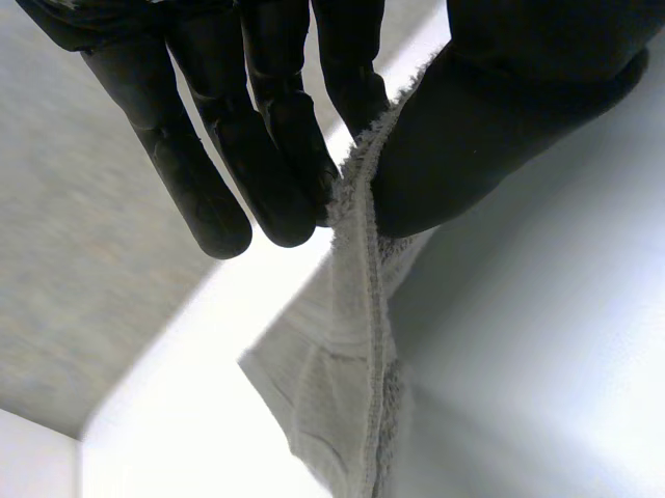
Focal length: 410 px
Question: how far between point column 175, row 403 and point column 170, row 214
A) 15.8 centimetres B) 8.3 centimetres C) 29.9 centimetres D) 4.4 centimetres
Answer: C

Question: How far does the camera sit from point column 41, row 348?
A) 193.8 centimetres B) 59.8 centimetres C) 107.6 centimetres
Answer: B

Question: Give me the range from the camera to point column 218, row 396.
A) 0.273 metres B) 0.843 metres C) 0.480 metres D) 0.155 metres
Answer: C

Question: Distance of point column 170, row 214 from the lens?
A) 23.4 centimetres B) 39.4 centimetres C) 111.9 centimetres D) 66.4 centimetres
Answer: D

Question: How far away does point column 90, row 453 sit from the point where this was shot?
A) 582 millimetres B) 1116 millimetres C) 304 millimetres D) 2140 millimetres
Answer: A

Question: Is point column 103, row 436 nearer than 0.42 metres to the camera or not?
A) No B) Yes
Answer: A

